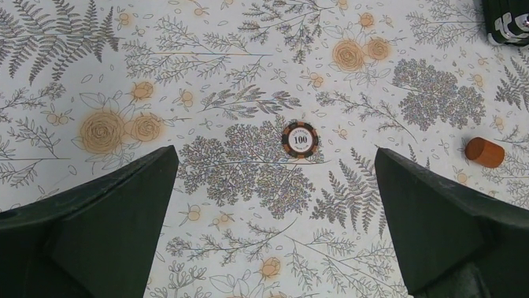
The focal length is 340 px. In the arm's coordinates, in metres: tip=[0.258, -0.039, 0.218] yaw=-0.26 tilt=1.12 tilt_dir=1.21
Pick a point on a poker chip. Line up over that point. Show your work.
Poker chip: pixel (299, 138)
Going straight down, the gripper lands at: (235, 178)
Gap right in the picture ≈ 0.066 m
Gap up in the picture ≈ 0.043 m
Picture right, in the arm's axes = (cos(yaw), sin(yaw)) = (cos(-0.26), sin(-0.26)) = (0.966, -0.257)
Picture up, in the arm's axes = (-sin(yaw), cos(yaw)) = (0.257, 0.966)
Move = gap right × picture right + gap up × picture up = 0.066 × (0.966, -0.257) + 0.043 × (0.257, 0.966) = (0.075, 0.025) m
New position = tip + move = (0.258, -0.039) + (0.075, 0.025) = (0.333, -0.014) m
Length of the move = √(0.075² + 0.025²) = 0.079 m
Lined up before the move (within 0.02 m)? 0.079 ≥ 0.02, so no
